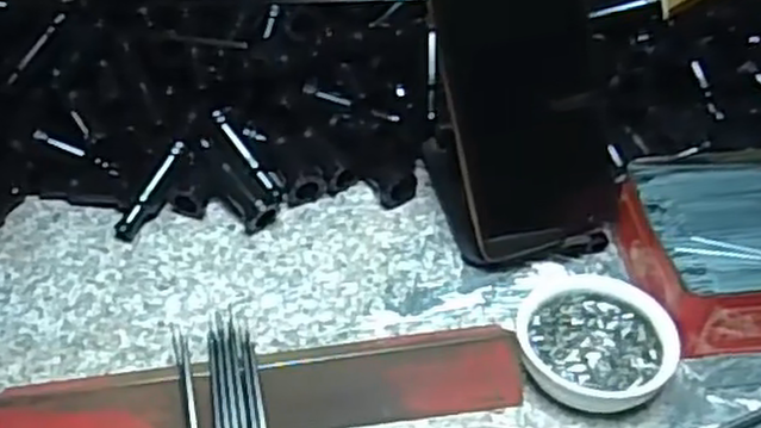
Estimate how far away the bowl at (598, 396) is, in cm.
42.4
